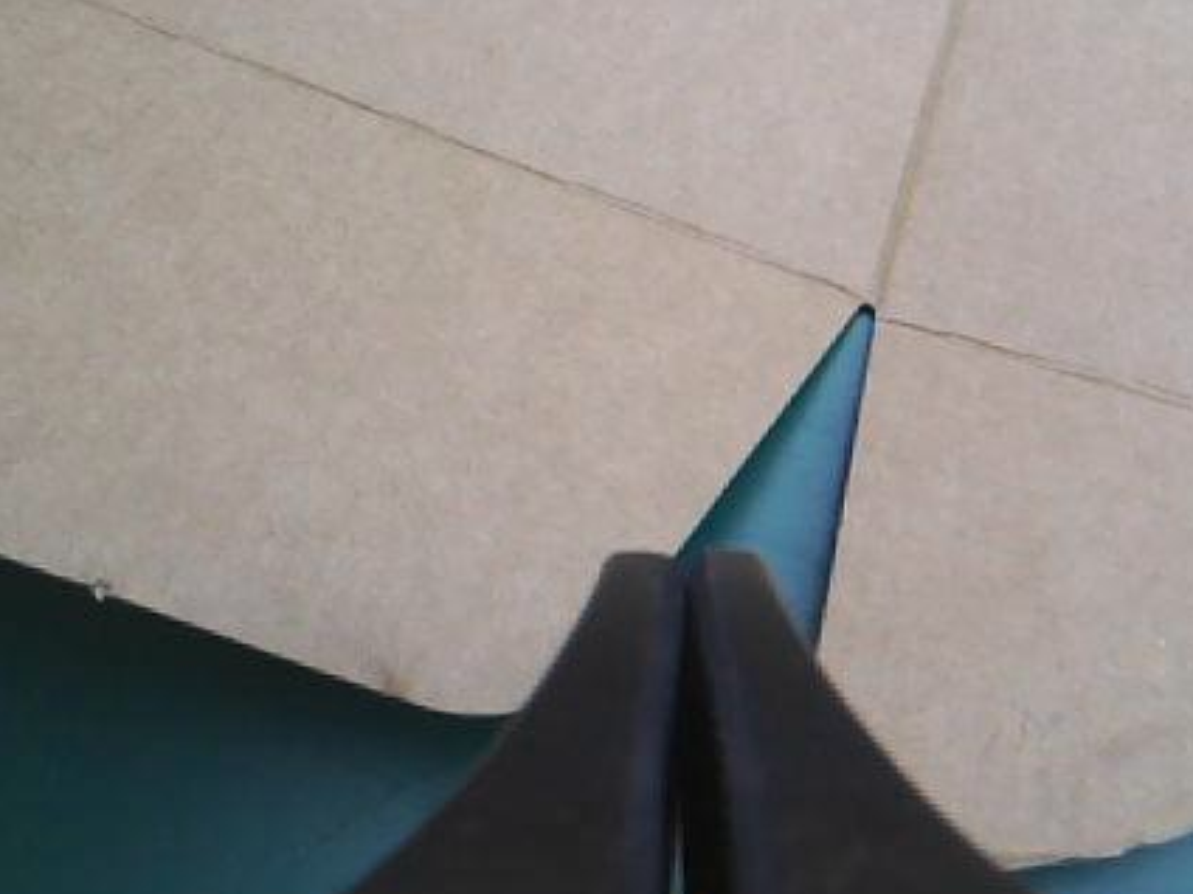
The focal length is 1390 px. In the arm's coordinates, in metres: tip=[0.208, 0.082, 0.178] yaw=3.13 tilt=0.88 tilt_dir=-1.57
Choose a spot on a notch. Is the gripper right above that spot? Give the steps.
Notch: pixel (797, 437)
Spot straight below the gripper: (673, 829)
Gap right in the image ≈ 0.020 m
Gap up in the image ≈ 0.062 m
Image right, in the arm's axes = (cos(yaw), sin(yaw)) = (cos(3.13), sin(3.13)) = (-1.000, 0.012)
Image up, in the arm's axes = (-sin(yaw), cos(yaw)) = (-0.012, -1.000)
Move = gap right · image right + gap up · image up = 0.020 · (-1.000, 0.012) + 0.062 · (-0.012, -1.000) = (-0.021, -0.062) m
Target = tip + move = (0.208, 0.082) + (-0.021, -0.062) = (0.187, 0.020) m
Distance to move = √((-0.021)² + (-0.062)²) = 0.065 m
Lined up (within 0.02 m)? 0.065 ≥ 0.02, so no
